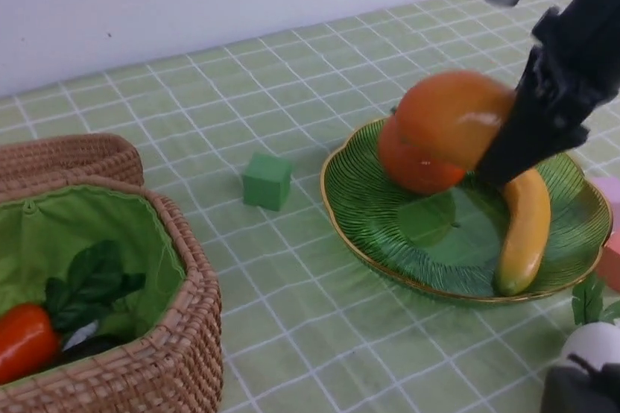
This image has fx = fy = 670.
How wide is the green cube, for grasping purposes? 4.5 centimetres
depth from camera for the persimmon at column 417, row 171 57.5 centimetres
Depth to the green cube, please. 61.6 centimetres
